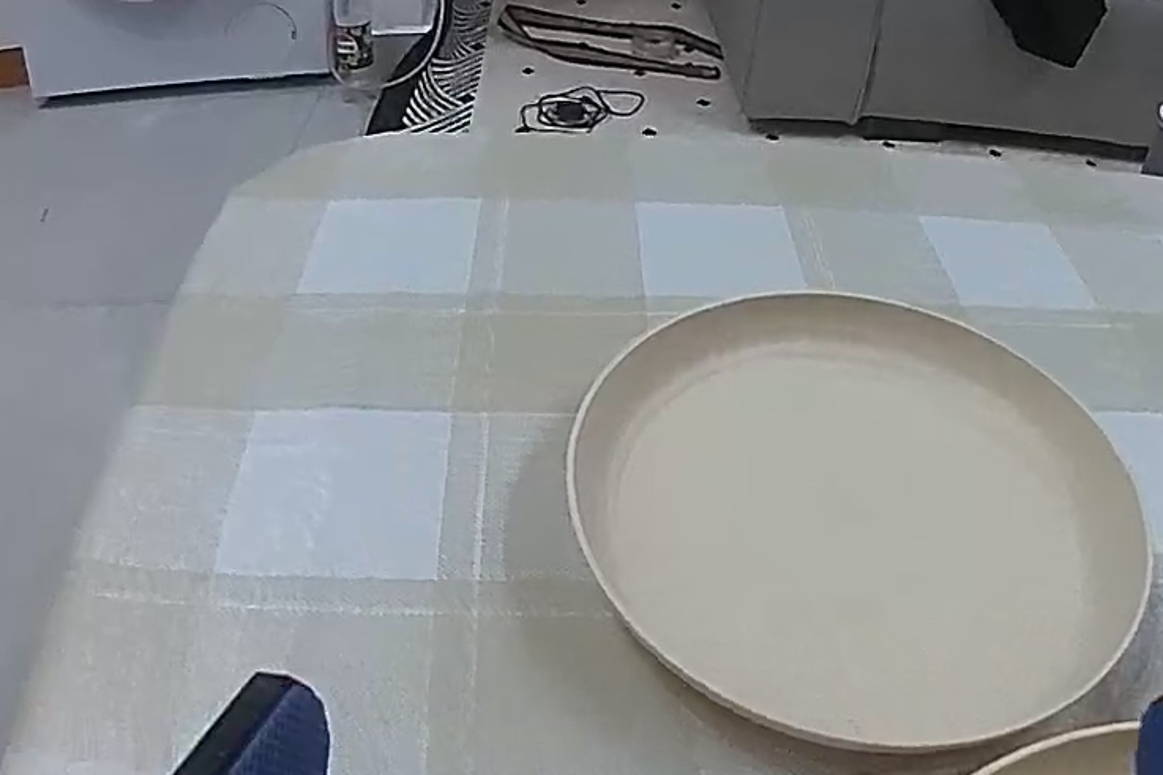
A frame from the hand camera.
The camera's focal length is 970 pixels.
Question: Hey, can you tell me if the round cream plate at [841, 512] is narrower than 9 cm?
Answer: No.

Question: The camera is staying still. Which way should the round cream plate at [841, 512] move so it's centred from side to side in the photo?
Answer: left

